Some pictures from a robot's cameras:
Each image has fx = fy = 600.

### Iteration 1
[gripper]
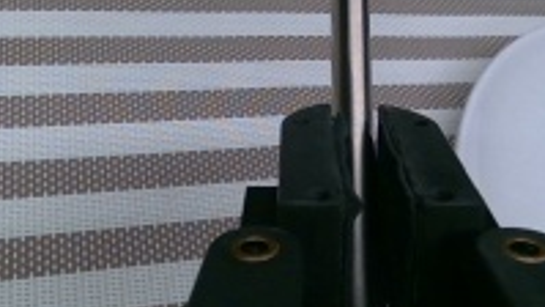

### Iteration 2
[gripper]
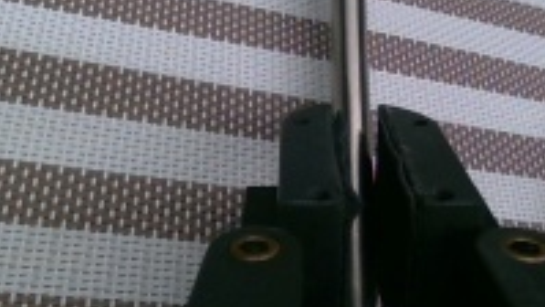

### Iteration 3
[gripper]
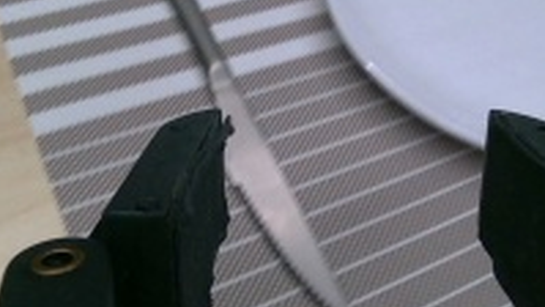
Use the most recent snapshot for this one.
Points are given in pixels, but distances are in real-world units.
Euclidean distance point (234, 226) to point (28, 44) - 0.129 metres.
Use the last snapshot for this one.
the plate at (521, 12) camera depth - 0.302 metres.
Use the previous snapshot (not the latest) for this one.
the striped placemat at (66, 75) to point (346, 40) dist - 0.054 metres.
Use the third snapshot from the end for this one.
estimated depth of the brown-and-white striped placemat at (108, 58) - 0.193 metres.
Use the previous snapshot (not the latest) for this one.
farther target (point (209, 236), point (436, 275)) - Point (209, 236).
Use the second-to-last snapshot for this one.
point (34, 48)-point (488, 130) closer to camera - Point (34, 48).
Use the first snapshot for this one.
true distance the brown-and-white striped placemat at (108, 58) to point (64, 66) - 0.014 metres.
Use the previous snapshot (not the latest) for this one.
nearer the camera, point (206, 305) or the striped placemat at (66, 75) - Point (206, 305).
